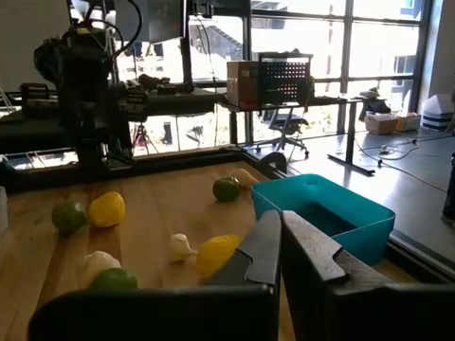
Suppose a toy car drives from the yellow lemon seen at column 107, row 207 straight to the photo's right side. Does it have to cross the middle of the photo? yes
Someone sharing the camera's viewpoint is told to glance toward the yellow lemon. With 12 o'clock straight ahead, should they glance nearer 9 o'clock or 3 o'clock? 9 o'clock
